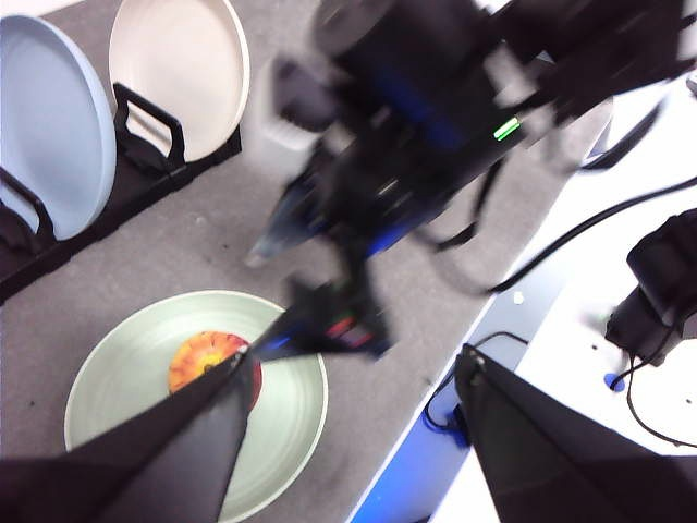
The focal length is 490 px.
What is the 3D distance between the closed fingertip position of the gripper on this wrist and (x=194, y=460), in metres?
0.050

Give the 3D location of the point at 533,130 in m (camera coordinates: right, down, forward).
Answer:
(0.088, -0.066, 0.247)

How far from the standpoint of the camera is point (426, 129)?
234mm

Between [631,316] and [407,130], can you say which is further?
[631,316]

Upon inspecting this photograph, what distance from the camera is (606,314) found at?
0.506 metres

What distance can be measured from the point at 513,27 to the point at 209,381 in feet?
0.673

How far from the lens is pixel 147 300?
473mm

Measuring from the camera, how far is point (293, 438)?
15.83 inches

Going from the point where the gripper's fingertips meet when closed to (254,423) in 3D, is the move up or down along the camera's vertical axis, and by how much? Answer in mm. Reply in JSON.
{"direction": "down", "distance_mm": 106}

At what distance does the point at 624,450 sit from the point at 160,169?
0.550 meters

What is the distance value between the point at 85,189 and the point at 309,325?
301 millimetres

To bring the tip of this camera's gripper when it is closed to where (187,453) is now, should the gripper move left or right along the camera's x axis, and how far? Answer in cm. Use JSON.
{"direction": "left", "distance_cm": 3.1}

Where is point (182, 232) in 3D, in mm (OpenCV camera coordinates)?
(-185, -32, 527)

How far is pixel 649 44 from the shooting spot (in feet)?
0.699

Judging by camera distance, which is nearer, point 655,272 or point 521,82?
point 521,82

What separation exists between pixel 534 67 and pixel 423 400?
300 mm

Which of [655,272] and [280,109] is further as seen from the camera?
[655,272]

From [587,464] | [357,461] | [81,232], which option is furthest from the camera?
[81,232]

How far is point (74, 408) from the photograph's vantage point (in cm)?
38.6

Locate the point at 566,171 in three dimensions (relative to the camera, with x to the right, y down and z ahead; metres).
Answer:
(0.277, -0.119, 0.653)

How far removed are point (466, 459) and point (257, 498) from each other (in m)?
0.172

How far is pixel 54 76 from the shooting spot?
44.8 centimetres

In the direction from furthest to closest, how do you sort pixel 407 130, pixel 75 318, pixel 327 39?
pixel 75 318 > pixel 407 130 > pixel 327 39

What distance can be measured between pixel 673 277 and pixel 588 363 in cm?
12.0

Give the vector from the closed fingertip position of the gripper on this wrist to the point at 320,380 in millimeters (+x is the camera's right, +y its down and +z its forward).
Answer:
(-30, 74, 287)

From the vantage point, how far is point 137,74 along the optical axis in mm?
581

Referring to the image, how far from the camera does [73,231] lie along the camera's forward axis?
46.1cm
